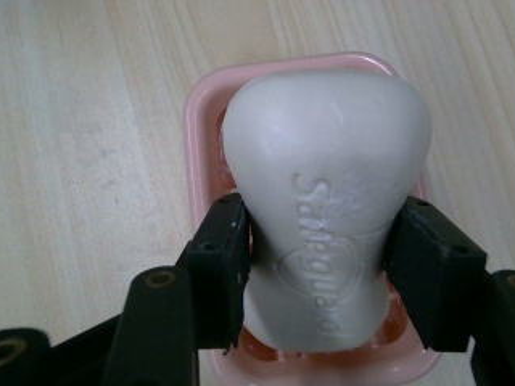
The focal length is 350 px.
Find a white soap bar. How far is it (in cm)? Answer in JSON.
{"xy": [329, 129], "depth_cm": 7.4}
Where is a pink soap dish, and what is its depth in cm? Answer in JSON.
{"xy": [390, 361], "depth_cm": 12.1}
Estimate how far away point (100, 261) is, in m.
0.155
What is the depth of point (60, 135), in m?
0.162
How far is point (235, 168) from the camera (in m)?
0.085
